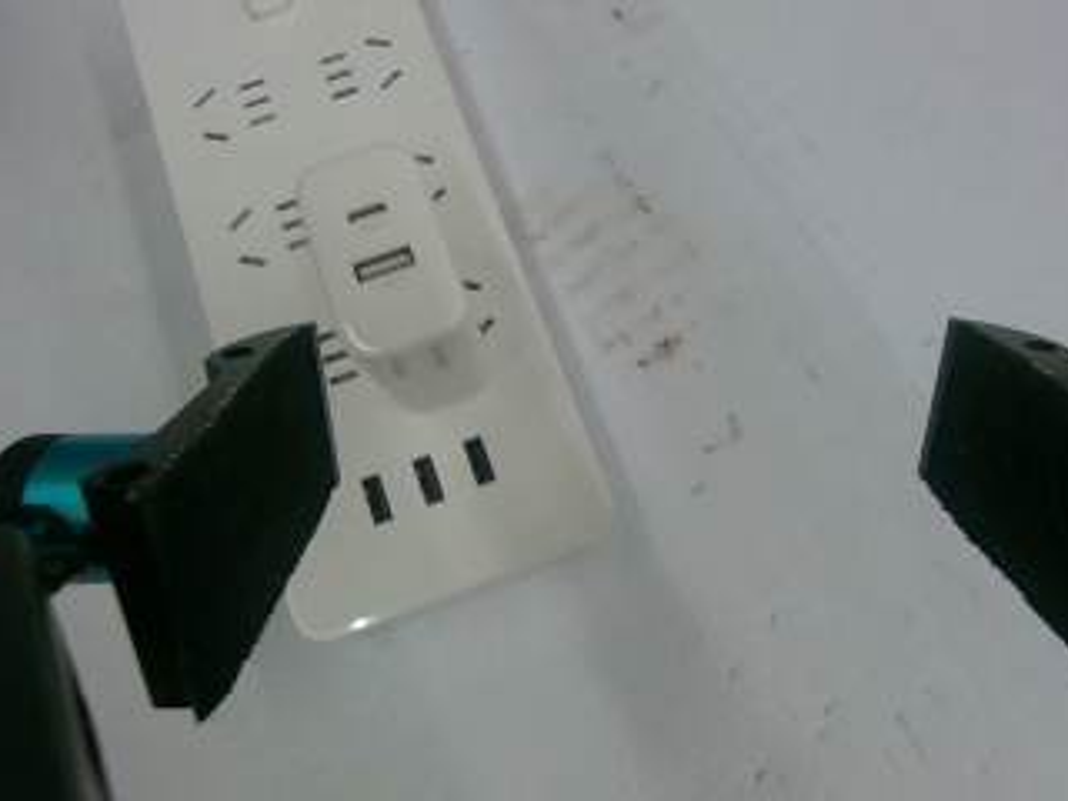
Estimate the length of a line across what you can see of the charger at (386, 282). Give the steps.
Real size ~ 6.9 cm
Endpoints: (340, 158), (433, 405)
Size in the image = sqrt((433 - 340)**2 + (405 - 158)**2) = 264 px
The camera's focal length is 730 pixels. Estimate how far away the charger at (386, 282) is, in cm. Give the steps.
Depth = focal length * real size / size in the image = 730 * 6.9 / 264 = 19.1 cm
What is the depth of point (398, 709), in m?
0.203
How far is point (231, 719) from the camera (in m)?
0.202
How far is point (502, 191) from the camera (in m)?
0.240
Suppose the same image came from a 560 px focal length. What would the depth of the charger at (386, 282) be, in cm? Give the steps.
Depth = focal length * real size / size in the image = 560 * 6.9 / 264 = 14.6 cm
